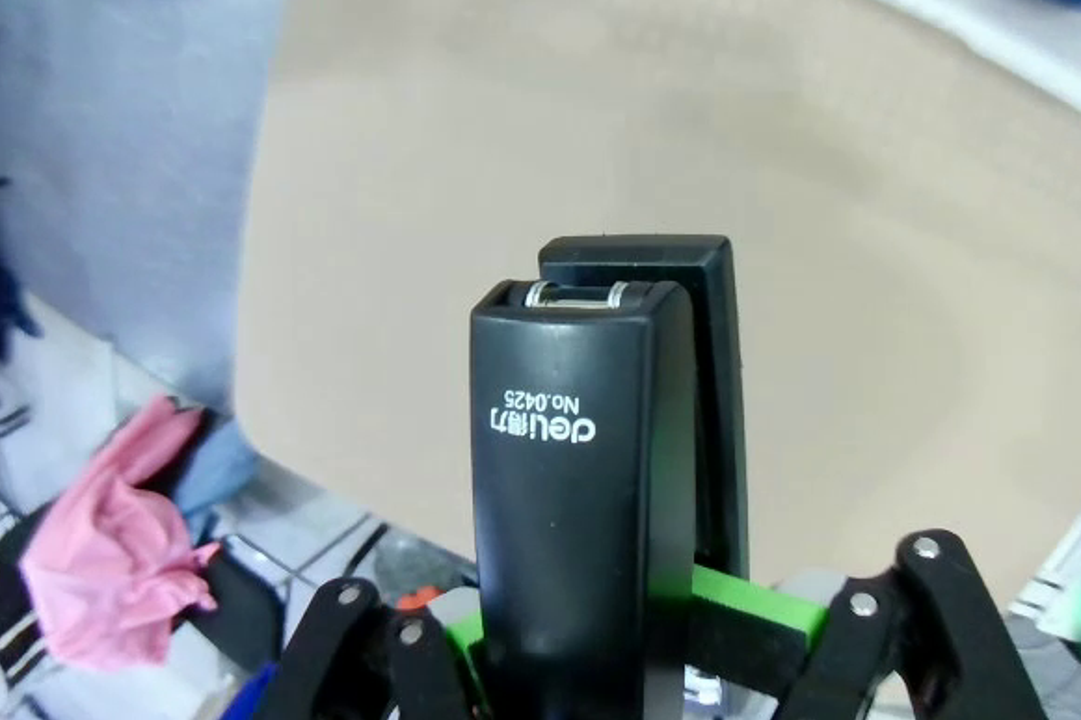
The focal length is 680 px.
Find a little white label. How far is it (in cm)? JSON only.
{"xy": [534, 417], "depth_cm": 9.0}
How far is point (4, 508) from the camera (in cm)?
271.9
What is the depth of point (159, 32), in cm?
141.2
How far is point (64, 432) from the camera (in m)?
2.171
